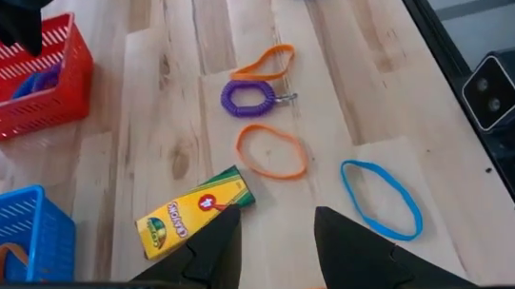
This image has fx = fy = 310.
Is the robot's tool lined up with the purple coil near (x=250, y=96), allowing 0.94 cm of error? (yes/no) No.
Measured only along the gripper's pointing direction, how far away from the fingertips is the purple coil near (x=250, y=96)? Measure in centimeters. 22
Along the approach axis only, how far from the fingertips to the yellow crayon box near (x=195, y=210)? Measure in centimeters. 13
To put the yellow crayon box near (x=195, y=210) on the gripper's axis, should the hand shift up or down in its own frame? down
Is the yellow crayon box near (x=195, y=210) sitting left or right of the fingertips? left
